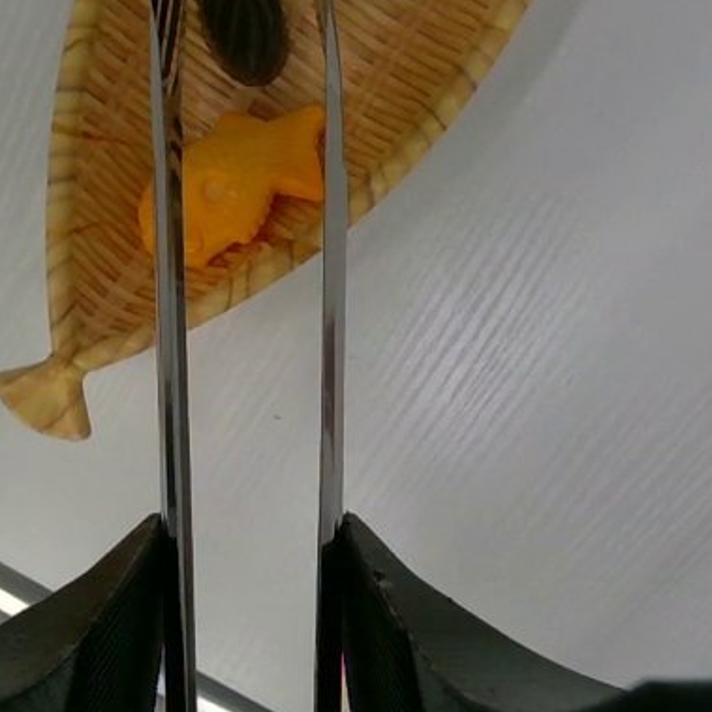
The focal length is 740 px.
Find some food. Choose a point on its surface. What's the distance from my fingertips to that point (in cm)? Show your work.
Where the fingertips would meet: at (250, 523), depth ≈ 14.9 cm
Food: at (250, 162), depth ≈ 21.0 cm
Forward = object depth - fingertip depth = 21.0 - 14.9 = 6.1 cm
Right of the fingertips ≈ -0.1 cm
Down from the fingertips ≈ -9.5 cm
Distance = √(forward² + right² + down²) = √(6.1² + (-0.1)² + (-9.5)²) = 11.3 cm
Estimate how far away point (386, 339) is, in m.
0.253
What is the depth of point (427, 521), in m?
0.277
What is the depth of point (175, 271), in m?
0.224
